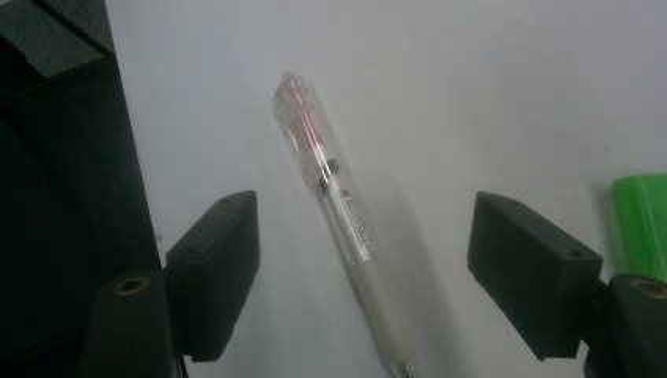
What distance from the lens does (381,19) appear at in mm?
167

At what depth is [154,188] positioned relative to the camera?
0.515 ft

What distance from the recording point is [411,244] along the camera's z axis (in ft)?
0.47

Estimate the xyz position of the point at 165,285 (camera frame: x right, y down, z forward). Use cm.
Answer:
(-3.2, 1.9, 6.5)

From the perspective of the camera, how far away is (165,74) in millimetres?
171

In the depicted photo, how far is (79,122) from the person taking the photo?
0.29 meters

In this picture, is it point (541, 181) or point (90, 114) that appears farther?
point (90, 114)

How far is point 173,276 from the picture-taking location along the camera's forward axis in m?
0.07

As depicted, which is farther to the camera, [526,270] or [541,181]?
[541,181]

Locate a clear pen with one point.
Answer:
(339,211)

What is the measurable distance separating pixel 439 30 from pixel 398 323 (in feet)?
0.44

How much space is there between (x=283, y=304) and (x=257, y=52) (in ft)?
0.39

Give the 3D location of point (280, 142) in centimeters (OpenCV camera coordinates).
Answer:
(-2.4, -2.1, 15.7)

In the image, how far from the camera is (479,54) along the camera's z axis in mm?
159

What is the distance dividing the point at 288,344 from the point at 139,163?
0.358 feet

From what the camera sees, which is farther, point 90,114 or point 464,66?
point 90,114

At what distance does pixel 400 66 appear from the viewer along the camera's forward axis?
0.527 ft

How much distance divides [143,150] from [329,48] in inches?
4.00
